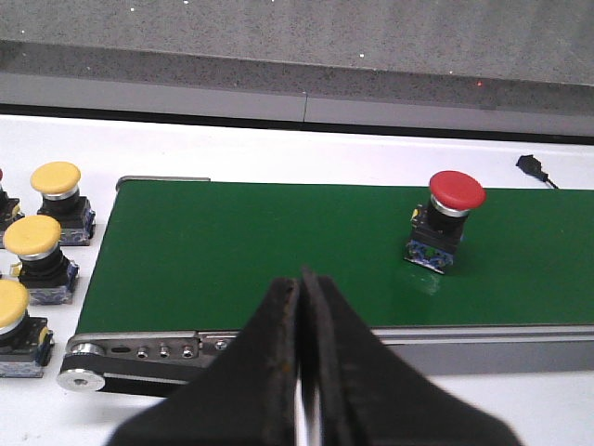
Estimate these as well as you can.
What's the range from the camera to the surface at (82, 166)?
That's 19.8 inches.
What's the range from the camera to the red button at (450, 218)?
That's 13.0 inches.
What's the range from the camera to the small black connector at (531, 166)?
That's 22.6 inches.
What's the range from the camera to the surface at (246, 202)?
That's 15.5 inches.
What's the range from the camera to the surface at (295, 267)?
That's 13.7 inches.
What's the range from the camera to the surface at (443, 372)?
That's 14.4 inches.
